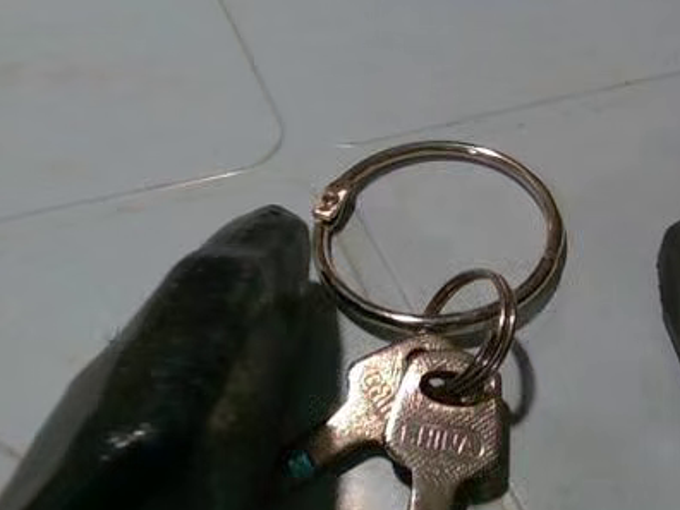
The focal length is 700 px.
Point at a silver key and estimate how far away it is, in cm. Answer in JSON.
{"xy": [352, 430], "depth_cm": 9.2}
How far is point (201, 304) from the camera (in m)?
0.07
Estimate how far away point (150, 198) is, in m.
0.12
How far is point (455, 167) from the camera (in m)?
0.13
